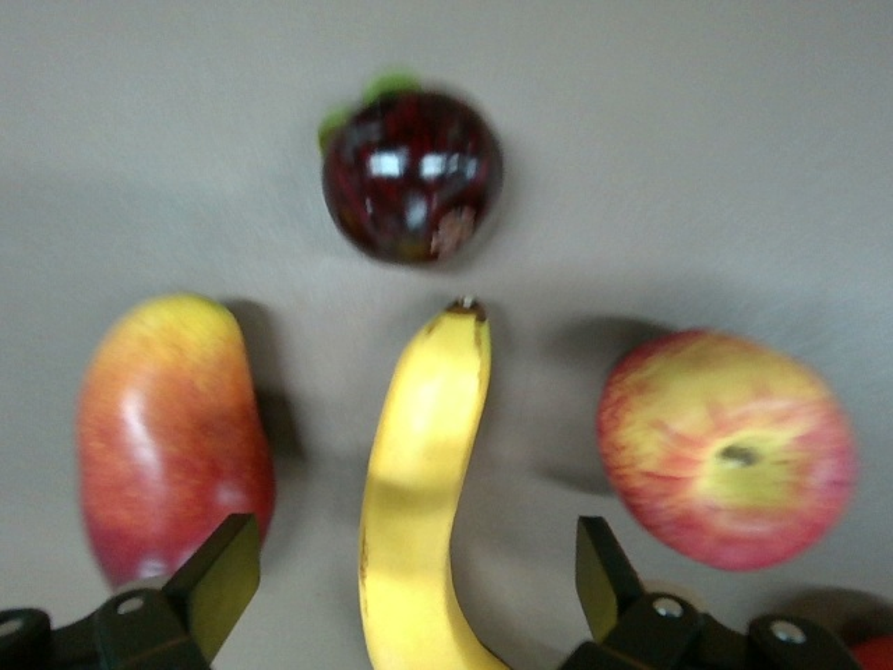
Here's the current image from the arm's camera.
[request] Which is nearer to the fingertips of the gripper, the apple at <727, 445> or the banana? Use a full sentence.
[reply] Of the apple at <727, 445> and the banana, the one with less distance to the fingertips is the banana.
